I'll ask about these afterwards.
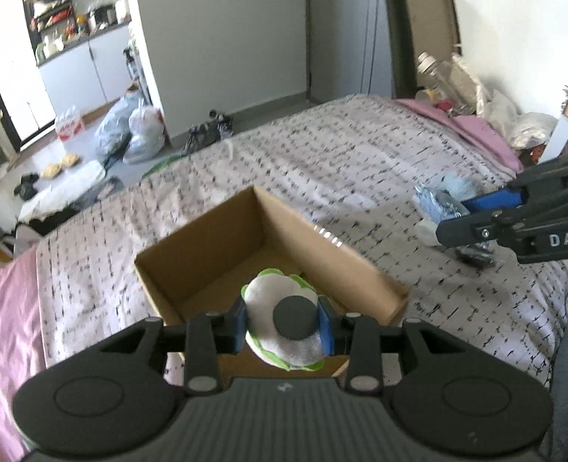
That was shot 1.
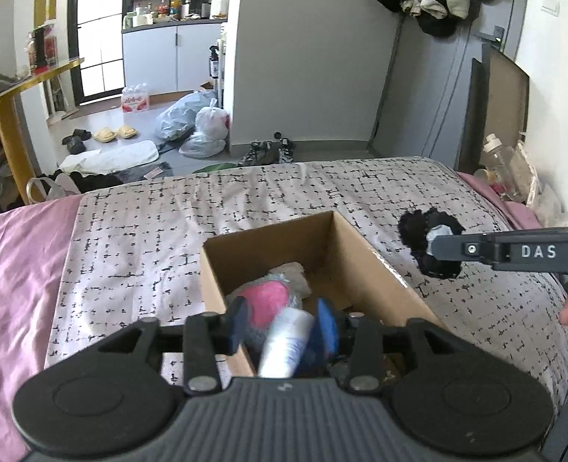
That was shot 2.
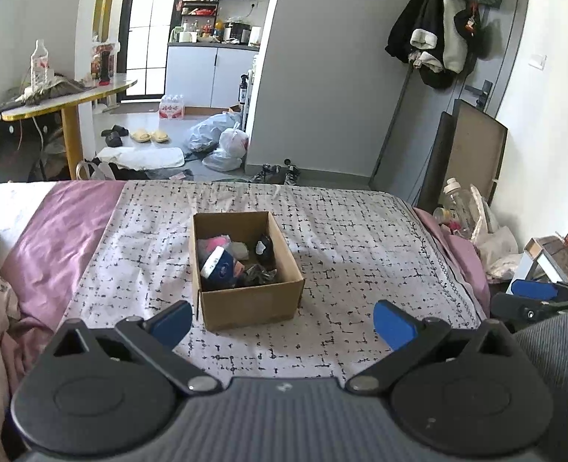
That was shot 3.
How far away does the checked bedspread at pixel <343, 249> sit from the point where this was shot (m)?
The z-distance from the camera to the checked bedspread at pixel <343, 249> is 0.661 metres.
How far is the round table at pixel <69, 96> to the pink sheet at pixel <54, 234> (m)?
From the round table at pixel <69, 96> to the pink sheet at pixel <54, 234> it is 0.453 metres.
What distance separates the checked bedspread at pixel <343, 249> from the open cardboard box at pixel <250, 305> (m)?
The distance from the checked bedspread at pixel <343, 249> to the open cardboard box at pixel <250, 305> is 0.332 metres.
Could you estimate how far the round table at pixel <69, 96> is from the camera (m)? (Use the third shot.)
The camera is separated from the round table at pixel <69, 96> by 0.594 metres.
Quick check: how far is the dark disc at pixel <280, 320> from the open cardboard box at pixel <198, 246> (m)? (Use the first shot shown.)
The distance of the dark disc at pixel <280, 320> from the open cardboard box at pixel <198, 246> is about 0.181 metres.
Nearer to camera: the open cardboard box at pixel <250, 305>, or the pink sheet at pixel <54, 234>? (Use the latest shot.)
In the depth comparison of the open cardboard box at pixel <250, 305> and the pink sheet at pixel <54, 234>, the closer one is the open cardboard box.
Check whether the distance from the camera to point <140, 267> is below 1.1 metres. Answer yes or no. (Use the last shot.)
Yes.
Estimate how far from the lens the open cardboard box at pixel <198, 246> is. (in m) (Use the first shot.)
Relative to the camera, the open cardboard box at pixel <198, 246> sits at a depth of 0.290 metres.
